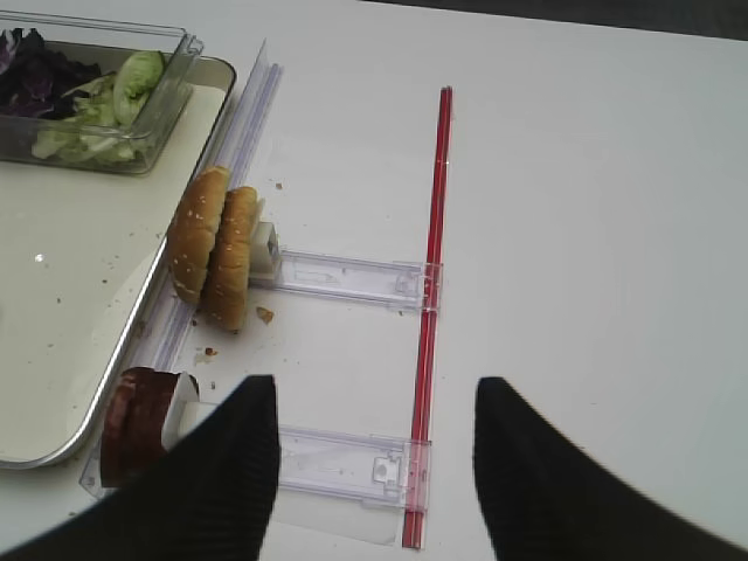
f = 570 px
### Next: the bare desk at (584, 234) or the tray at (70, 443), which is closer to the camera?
the tray

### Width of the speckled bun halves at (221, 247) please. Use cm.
5cm

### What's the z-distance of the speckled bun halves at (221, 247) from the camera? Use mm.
325mm

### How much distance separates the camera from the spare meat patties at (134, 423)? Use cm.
28cm

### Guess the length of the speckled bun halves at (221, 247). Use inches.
3in

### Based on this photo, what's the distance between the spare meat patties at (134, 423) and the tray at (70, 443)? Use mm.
61mm

